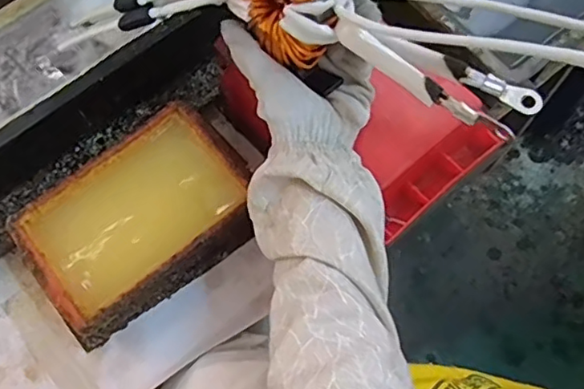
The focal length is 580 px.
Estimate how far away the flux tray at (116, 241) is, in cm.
54.0
